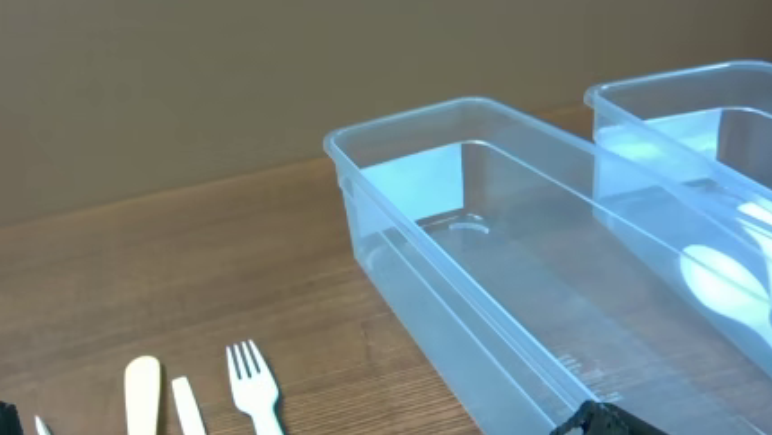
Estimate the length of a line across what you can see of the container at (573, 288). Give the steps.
Physical span ≈ 15.7 cm
Edge pixels: (476, 421), (731, 228)
Span in pixels = √((731 − 476)² + (421 − 228)²) = 320 px
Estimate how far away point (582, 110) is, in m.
0.64
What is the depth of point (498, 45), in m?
0.61
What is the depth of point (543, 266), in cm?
40.9
